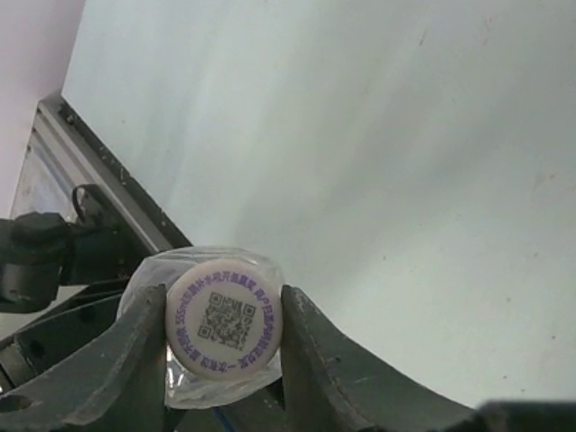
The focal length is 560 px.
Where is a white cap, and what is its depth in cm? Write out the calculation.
Position in the image: (225, 321)
Endpoints: (216, 259), (230, 378)
Size in the image = √((230 - 216)² + (378 - 259)²) = 120 px
True size ≈ 2.8 cm
Distance = focal length · true size / size in the image = 560 · 2.8 / 120 = 13.1 cm
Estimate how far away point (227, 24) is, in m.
0.48
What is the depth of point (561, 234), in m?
0.28
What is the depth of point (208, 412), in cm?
48.3
